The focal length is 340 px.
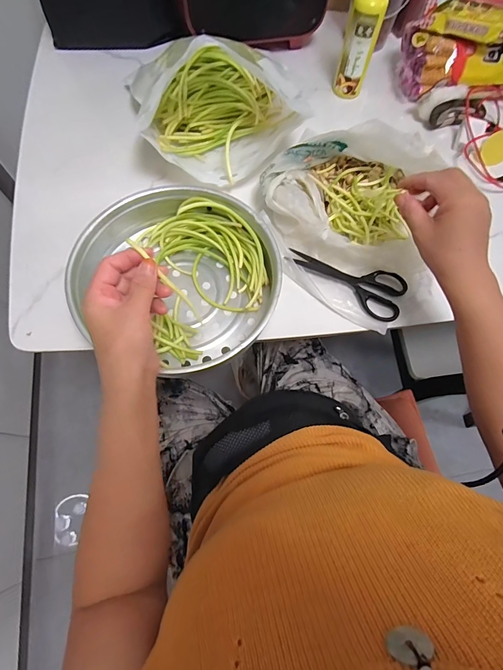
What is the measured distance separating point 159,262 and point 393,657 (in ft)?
1.49

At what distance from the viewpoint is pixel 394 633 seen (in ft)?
0.55

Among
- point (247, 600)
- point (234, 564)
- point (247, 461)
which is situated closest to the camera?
point (247, 600)

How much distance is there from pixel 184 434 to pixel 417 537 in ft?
1.39

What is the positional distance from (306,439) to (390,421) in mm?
223

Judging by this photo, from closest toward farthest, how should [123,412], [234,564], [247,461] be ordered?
[234,564] < [123,412] < [247,461]

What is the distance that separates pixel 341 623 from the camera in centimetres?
18.1

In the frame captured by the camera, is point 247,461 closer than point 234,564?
No

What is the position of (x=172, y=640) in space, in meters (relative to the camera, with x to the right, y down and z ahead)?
(-0.048, 0.188, 0.208)

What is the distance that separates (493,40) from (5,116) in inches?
49.05

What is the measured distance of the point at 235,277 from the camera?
475 mm

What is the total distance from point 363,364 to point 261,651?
3.520 ft

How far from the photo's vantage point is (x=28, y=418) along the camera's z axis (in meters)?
1.04

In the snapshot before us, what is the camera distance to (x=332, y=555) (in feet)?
0.73

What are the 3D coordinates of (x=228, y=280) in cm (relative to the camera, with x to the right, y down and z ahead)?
(-3.3, -7.7, 47.9)

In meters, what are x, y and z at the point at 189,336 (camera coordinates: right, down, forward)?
(-0.082, 0.001, 0.447)

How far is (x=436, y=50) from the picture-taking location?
0.57 meters

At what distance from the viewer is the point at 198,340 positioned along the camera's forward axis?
45.2cm

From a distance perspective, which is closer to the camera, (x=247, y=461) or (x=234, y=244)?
(x=247, y=461)

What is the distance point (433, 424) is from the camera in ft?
3.65

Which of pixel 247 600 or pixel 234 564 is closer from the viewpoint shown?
pixel 247 600

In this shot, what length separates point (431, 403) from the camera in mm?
1112

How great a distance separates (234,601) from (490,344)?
0.33 meters
